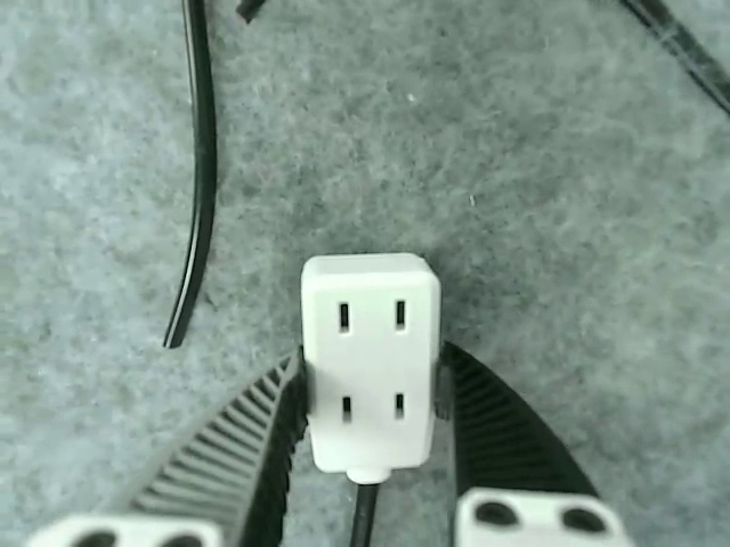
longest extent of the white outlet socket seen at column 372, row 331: 5.1 cm
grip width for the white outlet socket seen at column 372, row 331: 2.6 cm
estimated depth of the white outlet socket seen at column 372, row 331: 10.4 cm
